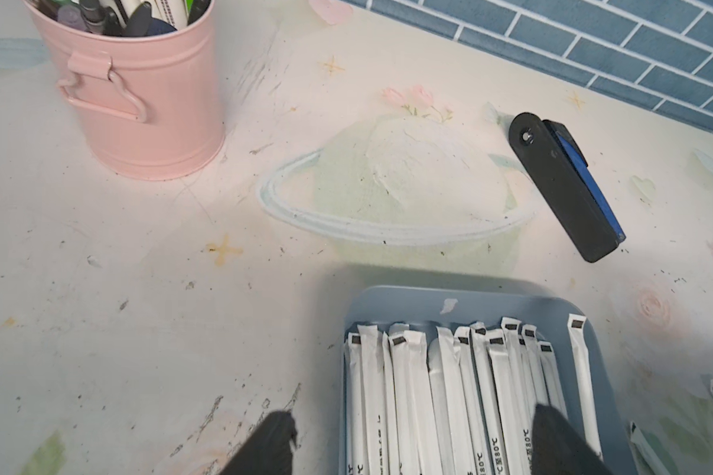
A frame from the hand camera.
Q: To grab the pink cup, do I steer left or right?
A: Left for the pink cup.
Q: What's the range from the camera to the pink cup in cm?
A: Around 23 cm.
Q: Self-check: in my camera frame, up or down to aim at the pink cup?
A: Up, in the image.
